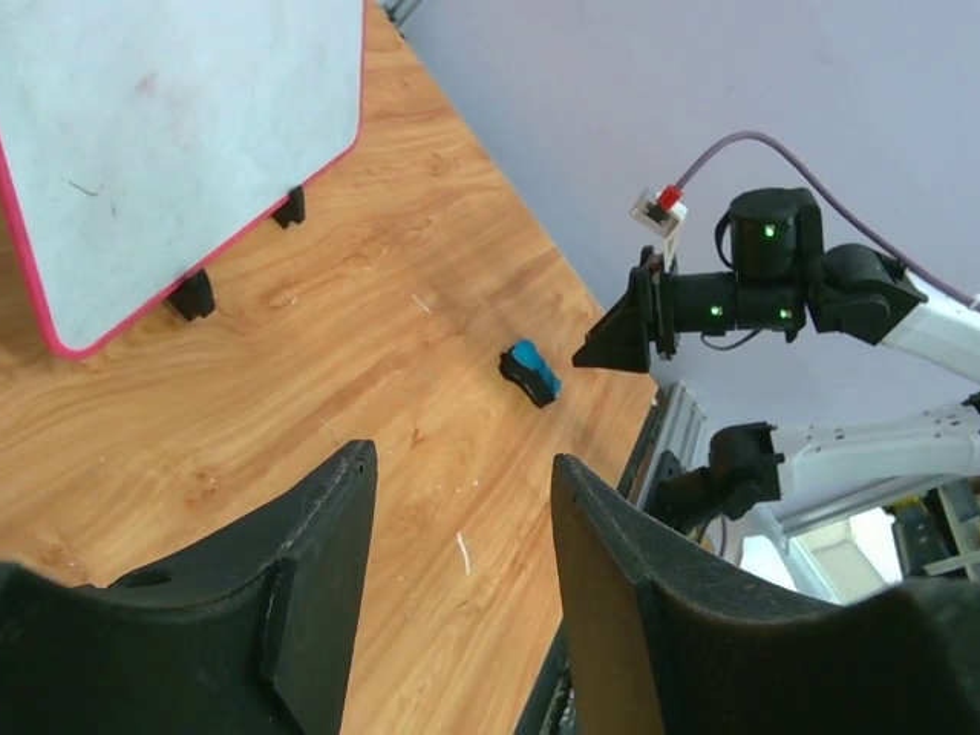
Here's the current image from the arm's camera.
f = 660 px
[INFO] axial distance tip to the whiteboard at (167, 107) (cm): 26.6
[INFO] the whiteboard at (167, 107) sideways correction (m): 0.171 left
